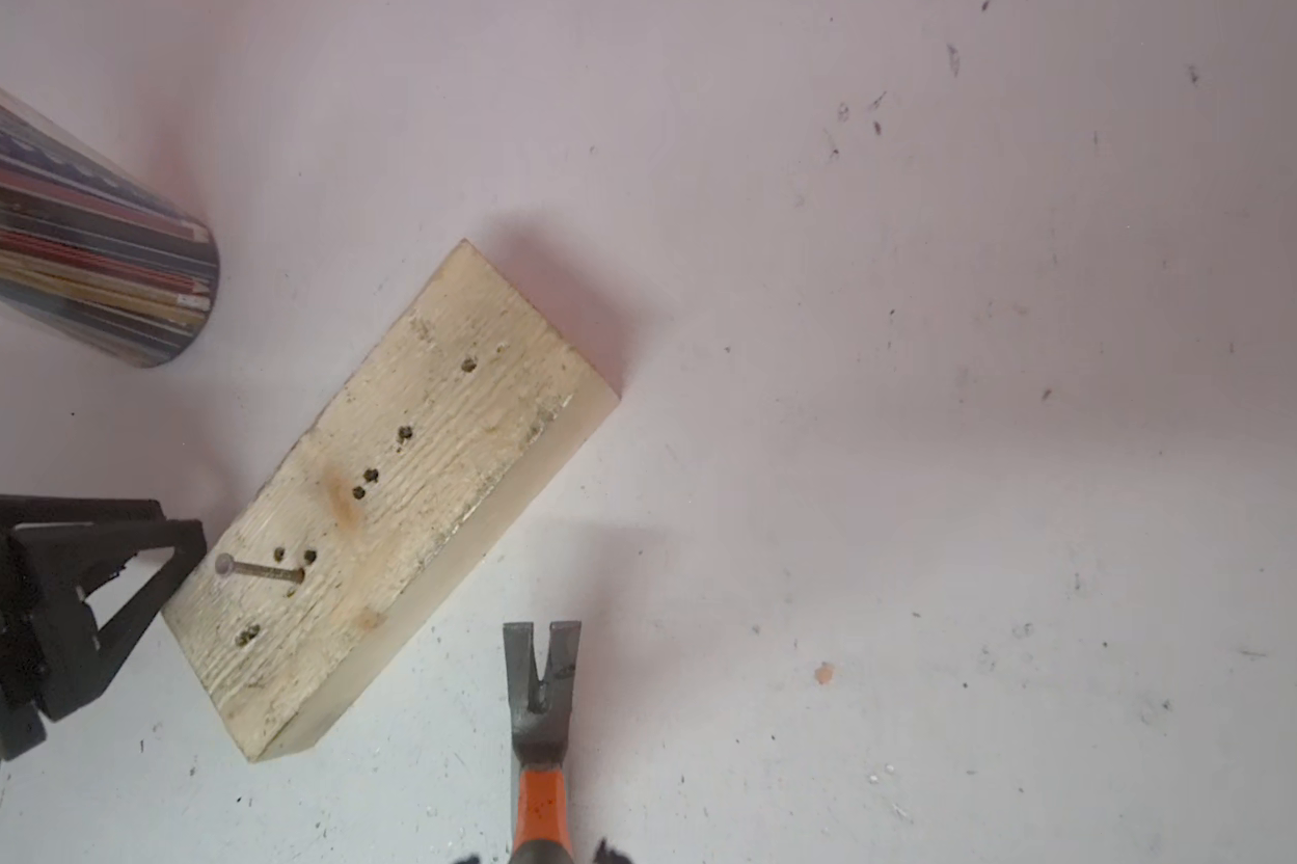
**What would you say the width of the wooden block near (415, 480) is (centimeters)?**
8.8

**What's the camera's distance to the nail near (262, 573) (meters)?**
0.293

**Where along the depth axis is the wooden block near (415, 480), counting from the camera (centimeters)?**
27.4

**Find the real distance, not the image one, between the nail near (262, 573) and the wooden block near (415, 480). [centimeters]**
7.9

